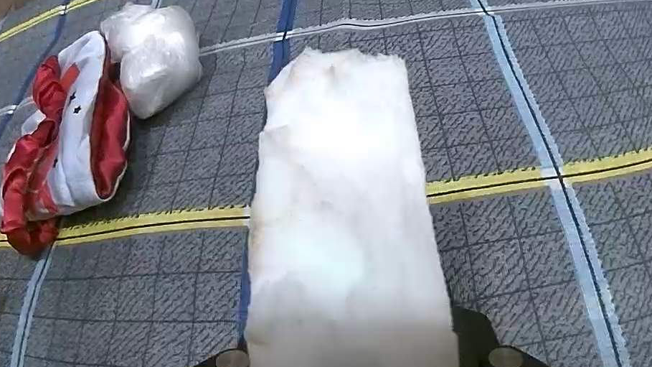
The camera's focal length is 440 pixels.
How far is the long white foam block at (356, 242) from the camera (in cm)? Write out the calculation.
True span ≈ 3.1 cm
Endpoints: (247, 260), (434, 230)
Apparent span = √((434 − 247)² + (260 − 230)²) = 189 px
Depth = focal length × true span ÷ apparent span = 440 × 3.1 ÷ 189 = 7.2 cm
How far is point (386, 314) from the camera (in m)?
0.065
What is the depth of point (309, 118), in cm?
7.9
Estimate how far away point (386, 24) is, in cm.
21.5
